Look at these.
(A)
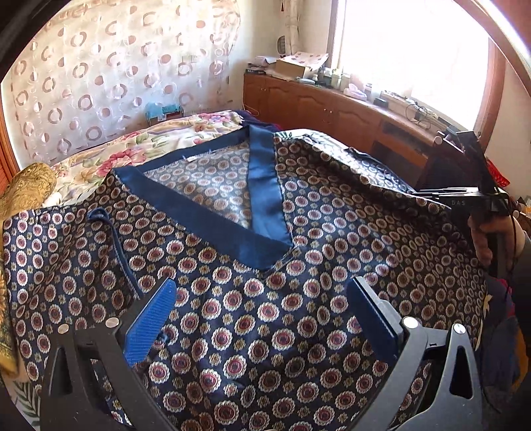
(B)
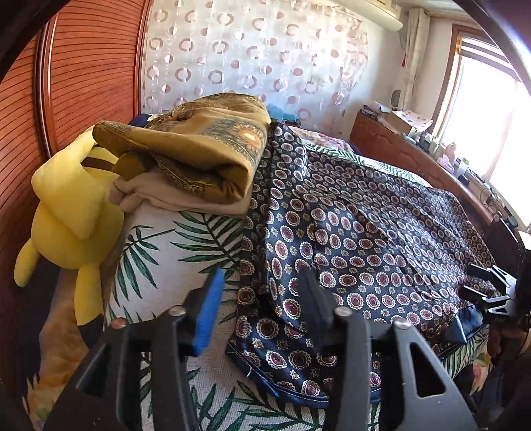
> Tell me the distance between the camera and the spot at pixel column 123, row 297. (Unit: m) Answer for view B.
About 0.115m.
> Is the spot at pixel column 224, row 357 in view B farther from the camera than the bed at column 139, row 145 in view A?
No.
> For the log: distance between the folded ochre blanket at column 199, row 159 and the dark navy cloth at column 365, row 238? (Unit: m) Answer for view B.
About 0.182m.
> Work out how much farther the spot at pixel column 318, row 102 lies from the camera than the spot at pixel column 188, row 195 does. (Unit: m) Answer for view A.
About 1.001m.
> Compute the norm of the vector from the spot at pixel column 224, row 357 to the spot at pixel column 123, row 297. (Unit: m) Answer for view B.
About 0.082m.
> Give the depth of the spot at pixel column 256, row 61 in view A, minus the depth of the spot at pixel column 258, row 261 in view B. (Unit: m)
1.364m.
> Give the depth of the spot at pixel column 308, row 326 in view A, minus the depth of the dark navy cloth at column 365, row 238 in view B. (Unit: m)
-0.067m.
